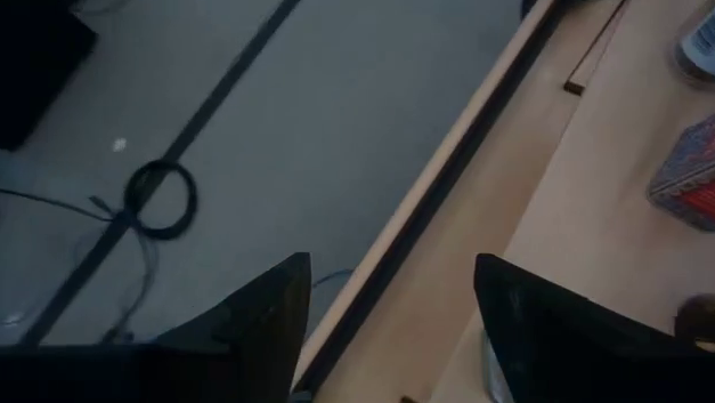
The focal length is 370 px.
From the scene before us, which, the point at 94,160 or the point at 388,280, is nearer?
the point at 388,280

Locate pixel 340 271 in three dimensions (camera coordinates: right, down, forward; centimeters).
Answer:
(-5.4, 22.0, 116.6)

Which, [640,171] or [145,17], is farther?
[145,17]

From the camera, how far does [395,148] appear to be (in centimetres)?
124.9

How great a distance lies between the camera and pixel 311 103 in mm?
1355

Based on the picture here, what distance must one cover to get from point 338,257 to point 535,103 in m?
0.856

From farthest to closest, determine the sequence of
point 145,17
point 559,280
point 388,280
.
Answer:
point 145,17
point 388,280
point 559,280

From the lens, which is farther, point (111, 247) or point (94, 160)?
point (94, 160)

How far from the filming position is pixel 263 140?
134.3 centimetres

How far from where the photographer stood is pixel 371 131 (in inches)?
50.50

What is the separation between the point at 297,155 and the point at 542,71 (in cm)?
97.6

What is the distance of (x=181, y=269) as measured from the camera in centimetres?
125.7

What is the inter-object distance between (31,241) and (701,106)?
1.859m

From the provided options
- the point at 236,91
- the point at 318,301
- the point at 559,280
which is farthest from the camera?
the point at 236,91

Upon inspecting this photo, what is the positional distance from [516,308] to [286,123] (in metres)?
1.335

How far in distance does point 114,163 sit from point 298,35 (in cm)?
86.5

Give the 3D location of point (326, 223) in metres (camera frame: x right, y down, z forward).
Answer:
(-0.101, 0.071, 1.217)

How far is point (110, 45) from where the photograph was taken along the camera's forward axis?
62.82 inches

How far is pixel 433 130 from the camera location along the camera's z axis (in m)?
1.245

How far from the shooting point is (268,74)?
4.667 ft

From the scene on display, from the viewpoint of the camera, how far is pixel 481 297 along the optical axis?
9.9 cm

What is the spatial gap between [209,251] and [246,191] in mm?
242

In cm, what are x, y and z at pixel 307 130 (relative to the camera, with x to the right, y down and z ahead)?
(-17.9, -25.2, 132.6)
